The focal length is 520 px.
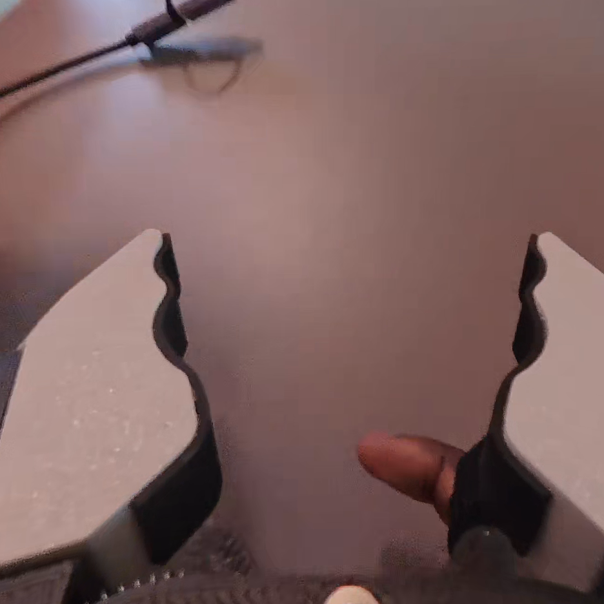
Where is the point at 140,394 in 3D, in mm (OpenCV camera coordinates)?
(-24, 14, 83)

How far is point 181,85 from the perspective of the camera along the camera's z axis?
0.240 metres

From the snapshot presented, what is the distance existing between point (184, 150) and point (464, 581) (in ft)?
0.675

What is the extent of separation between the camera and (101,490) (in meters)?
0.070

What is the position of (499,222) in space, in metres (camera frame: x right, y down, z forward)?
(0.080, -0.032, 0.202)

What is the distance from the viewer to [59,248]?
0.208 m

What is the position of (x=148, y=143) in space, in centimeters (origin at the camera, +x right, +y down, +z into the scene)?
(-6.5, -6.9, 22.7)

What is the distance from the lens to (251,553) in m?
0.161

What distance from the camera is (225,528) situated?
0.164m

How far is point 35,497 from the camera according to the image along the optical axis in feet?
0.229

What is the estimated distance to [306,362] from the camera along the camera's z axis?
184 millimetres

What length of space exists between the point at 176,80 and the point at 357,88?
0.278 feet

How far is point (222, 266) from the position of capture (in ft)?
0.660

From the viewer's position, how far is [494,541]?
0.200 feet
